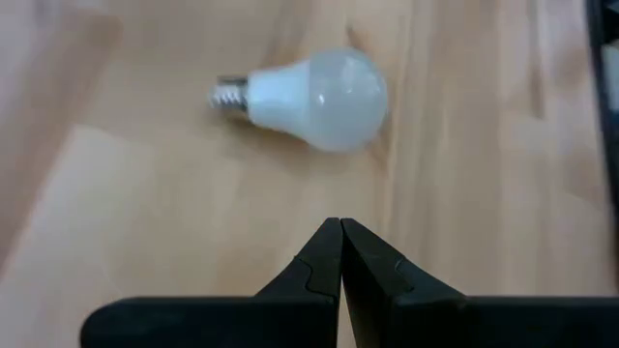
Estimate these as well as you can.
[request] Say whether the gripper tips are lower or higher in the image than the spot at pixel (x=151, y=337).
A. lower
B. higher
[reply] B.
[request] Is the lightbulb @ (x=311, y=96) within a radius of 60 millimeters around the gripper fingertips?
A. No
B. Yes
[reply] A.
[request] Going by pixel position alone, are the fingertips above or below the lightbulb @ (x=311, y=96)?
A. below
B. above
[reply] A.
